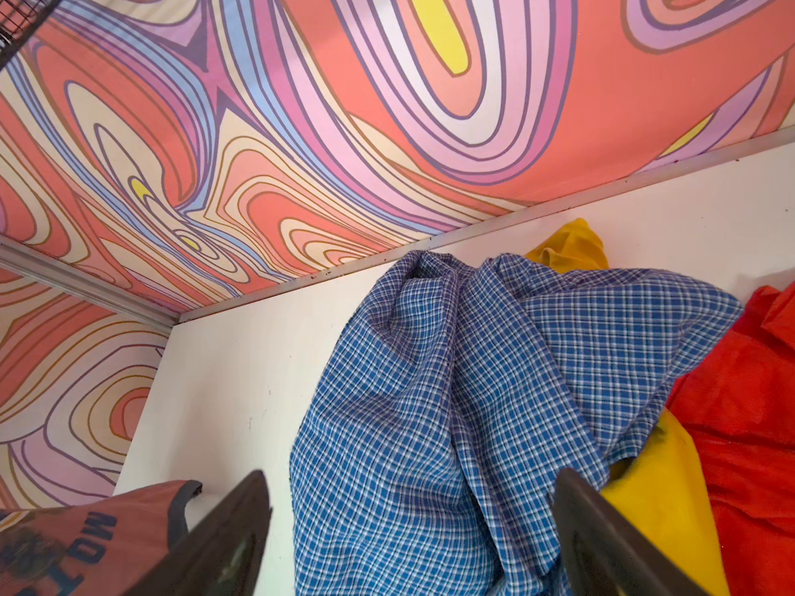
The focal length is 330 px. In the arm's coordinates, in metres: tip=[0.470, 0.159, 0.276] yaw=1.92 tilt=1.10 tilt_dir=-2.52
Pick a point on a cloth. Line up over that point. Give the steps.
Cloth: at (502, 371)
Spot straight below the gripper: (510, 503)
Offset right in the picture ~ 0.009 m (measured in the arm's xy plane; from this camera angle, the point appears left of the landing spot)
Offset up in the picture ~ 0.071 m
Picture right, in the arm's axes = (cos(yaw), sin(yaw)) = (cos(1.92), sin(1.92)) = (-0.342, 0.940)
Picture up, in the arm's axes = (-sin(yaw), cos(yaw)) = (-0.940, -0.342)
Move = offset right * picture right + offset up * picture up = 0.009 * (-0.342, 0.940) + 0.071 * (-0.940, -0.342) = (-0.070, -0.016) m
Goal = tip + move = (0.470, 0.159) + (-0.070, -0.016) = (0.400, 0.143) m
Length of the move = sqrt((-0.070)**2 + (-0.016)**2) = 0.072 m
Lined up already (within 0.02 m)? 0.072 >= 0.02, so no
